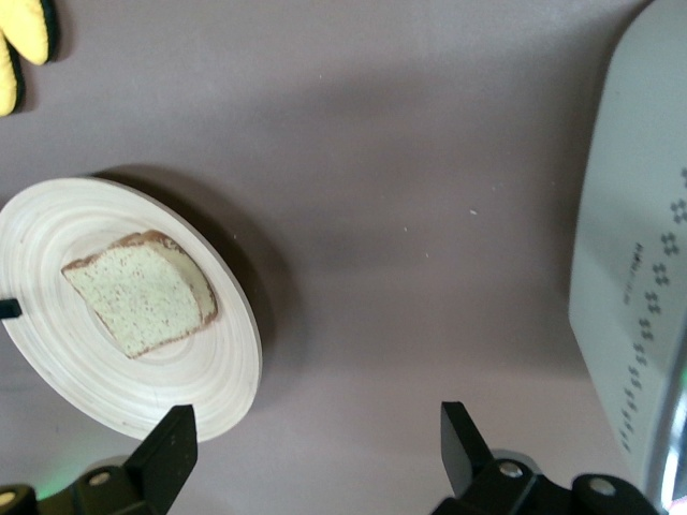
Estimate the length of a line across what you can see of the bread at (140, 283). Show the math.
True span ≈ 10.7 cm
Edge pixels: (110, 245), (182, 337)
Apparent span = √((182 - 110)² + (337 - 245)²) = 117 px
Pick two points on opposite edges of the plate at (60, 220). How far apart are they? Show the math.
True span ≈ 29.6 cm
Edge pixels: (13, 197), (238, 422)
Apparent span = √((238 - 13)² + (422 - 197)²) = 318 px
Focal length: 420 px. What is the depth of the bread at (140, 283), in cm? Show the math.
Depth = focal length · true span / apparent span = 420 · 10.7 / 117 = 38.4 cm
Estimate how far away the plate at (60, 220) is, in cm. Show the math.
Depth = focal length · true span / apparent span = 420 · 29.6 / 318 = 39.1 cm
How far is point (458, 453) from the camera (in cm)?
12.2
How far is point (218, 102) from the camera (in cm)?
32.7
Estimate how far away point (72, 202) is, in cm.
36.3
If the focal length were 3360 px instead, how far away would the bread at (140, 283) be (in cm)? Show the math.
Depth = focal length · true span / apparent span = 3360 · 10.7 / 117 = 307.3 cm
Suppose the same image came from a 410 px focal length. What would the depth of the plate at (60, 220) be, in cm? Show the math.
Depth = focal length · true span / apparent span = 410 · 29.6 / 318 = 38.2 cm
